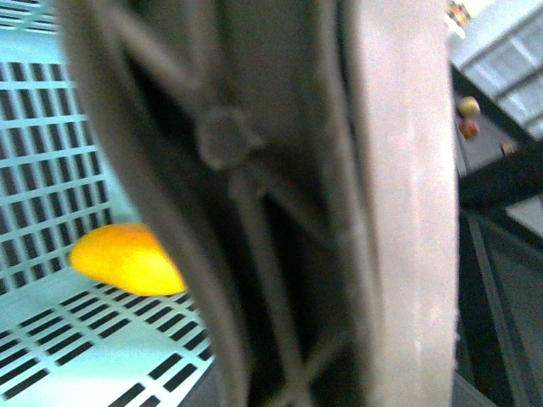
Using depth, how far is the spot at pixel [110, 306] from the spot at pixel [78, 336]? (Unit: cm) It's about 3.1 centimetres.
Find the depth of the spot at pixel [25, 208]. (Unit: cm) Estimated at 26.0 centimetres.
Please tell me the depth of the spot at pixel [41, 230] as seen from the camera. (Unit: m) The camera is 0.271 metres from the spot at pixel [41, 230].
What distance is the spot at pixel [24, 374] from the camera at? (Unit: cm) I'd estimate 21.1 centimetres.
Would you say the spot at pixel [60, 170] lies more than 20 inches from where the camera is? No
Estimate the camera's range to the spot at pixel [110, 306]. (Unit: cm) It's roughly 26.4 centimetres from the lens.
